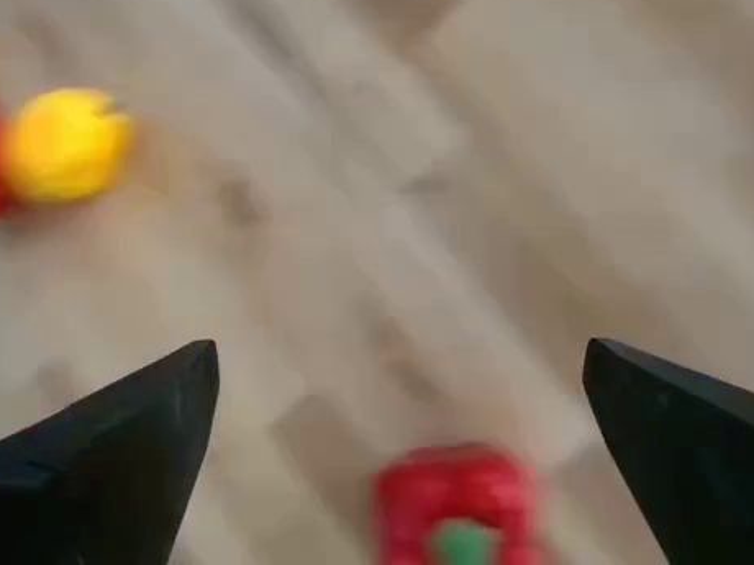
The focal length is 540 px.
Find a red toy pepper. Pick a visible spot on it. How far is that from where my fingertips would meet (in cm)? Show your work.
Where the fingertips would meet: at (413, 364), depth ~ 10.9 cm
Red toy pepper: at (463, 482), depth ~ 19.1 cm
Ahead = object depth - fingertip depth = 19.1 - 10.9 = 8.2 cm
Right of the fingertips ~ 2.6 cm
Down from the fingertips ~ 5.7 cm
Total distance = sqrt(ahead**2 + right**2 + down**2) = sqrt(8.2**2 + 2.6**2 + 5.7**2) = 10.3 cm
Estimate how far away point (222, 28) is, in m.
0.295
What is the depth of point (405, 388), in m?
0.265
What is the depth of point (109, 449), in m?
0.068
